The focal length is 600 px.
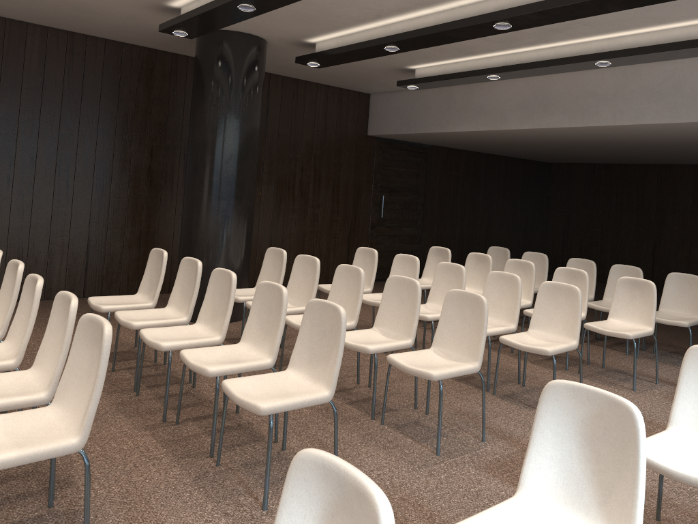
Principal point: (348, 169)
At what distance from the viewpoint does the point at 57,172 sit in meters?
6.98

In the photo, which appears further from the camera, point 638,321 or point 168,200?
point 168,200

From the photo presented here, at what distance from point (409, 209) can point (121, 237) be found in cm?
508

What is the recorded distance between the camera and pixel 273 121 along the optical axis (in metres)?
8.82

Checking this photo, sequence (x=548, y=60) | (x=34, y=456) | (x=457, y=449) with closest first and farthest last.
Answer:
(x=34, y=456), (x=457, y=449), (x=548, y=60)

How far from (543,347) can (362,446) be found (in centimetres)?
161

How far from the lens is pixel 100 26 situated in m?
6.73

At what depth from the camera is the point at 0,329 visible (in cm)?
378

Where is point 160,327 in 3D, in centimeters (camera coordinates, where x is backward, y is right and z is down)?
(-416, -131, 110)

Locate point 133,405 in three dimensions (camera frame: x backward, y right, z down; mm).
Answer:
(-3950, -1427, 1559)

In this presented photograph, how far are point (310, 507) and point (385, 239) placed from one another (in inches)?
353

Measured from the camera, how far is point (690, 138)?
7408 millimetres

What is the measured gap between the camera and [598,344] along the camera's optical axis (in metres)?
6.71

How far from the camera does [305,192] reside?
362 inches

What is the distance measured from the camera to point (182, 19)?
537 centimetres

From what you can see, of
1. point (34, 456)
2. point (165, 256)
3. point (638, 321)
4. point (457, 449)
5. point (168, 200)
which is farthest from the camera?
point (168, 200)

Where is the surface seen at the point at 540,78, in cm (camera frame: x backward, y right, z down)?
(-749, 240, -114)

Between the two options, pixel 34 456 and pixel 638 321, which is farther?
pixel 638 321

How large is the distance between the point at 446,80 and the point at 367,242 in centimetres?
376

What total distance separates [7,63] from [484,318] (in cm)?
584

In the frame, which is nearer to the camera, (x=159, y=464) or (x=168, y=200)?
(x=159, y=464)

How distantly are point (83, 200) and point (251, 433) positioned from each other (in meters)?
4.54

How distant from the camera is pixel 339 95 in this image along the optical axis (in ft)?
31.4
